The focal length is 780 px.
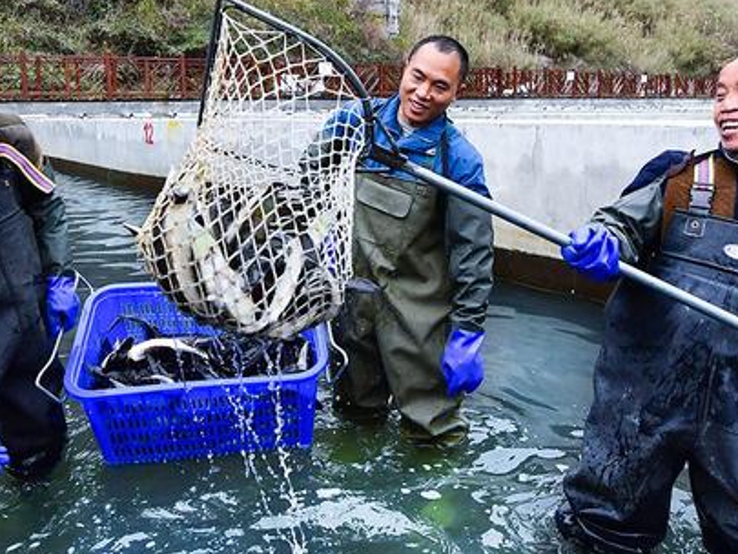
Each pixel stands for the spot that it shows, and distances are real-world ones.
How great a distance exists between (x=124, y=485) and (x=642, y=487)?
76.7 inches

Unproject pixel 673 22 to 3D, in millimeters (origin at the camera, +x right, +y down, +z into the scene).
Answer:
(9883, -8248, 24787)

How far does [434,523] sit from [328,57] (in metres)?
1.67

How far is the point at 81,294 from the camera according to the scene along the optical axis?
536 cm

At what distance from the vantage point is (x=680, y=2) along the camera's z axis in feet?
84.2

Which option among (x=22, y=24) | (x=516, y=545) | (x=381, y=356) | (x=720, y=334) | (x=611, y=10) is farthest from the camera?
(x=611, y=10)

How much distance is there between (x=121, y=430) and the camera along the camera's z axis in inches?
115

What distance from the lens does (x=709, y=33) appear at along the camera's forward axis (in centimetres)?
2523

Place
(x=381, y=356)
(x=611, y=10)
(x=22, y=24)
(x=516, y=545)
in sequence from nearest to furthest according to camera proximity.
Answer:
(x=516, y=545)
(x=381, y=356)
(x=22, y=24)
(x=611, y=10)

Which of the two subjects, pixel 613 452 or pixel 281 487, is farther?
pixel 281 487

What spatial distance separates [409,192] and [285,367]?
858 millimetres

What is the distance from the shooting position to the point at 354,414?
354 centimetres

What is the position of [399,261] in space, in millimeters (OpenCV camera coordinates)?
(129, -61, 3149)

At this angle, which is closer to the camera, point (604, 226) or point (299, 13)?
point (604, 226)

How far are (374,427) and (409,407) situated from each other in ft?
0.98

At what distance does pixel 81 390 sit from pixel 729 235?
2.11 m

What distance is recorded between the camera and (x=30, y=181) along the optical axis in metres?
2.87

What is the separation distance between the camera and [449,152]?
299cm

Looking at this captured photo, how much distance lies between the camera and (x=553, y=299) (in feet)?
17.7

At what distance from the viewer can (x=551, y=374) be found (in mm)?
4183

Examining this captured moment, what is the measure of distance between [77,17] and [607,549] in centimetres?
1719

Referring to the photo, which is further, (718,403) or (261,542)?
(261,542)

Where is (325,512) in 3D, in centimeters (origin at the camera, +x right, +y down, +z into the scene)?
(-16, 87, 290)
